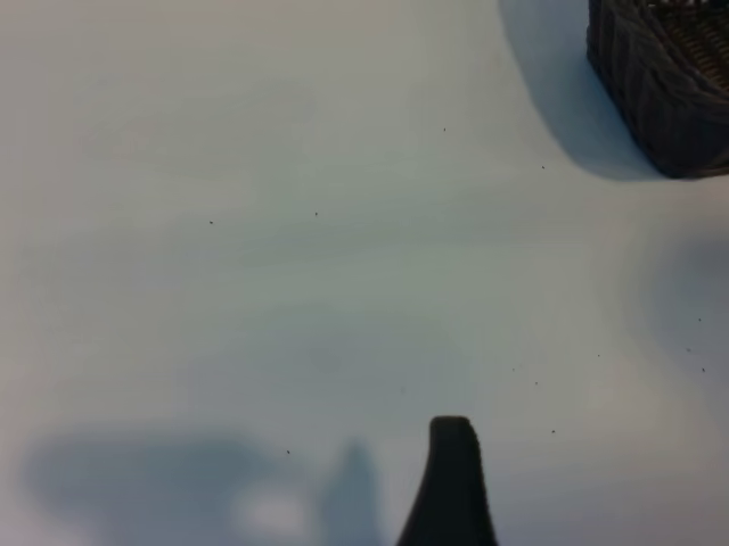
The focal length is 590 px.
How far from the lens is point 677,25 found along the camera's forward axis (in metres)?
0.43

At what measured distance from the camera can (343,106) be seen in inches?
15.21

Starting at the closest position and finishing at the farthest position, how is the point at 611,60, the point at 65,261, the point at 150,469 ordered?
the point at 150,469
the point at 65,261
the point at 611,60

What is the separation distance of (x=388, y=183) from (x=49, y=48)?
0.25 meters

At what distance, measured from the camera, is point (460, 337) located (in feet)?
1.01

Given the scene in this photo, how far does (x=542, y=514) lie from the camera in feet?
0.88

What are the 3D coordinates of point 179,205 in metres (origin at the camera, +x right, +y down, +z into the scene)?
(-0.112, -0.031, 0.343)

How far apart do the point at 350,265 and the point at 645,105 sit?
20.4 centimetres

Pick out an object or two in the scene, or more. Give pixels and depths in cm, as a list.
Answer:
- basket (666,80): 33.4 cm

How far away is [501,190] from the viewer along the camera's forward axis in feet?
1.17

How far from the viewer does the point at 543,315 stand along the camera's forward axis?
1.039ft

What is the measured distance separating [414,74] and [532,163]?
103 mm

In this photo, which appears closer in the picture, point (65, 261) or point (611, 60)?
point (65, 261)

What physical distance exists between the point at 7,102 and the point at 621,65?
389mm

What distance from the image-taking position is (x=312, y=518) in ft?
0.86

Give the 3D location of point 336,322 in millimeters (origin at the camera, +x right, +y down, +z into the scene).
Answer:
(-19, 34, 310)

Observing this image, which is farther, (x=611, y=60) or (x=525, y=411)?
(x=611, y=60)

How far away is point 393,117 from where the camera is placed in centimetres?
38.3
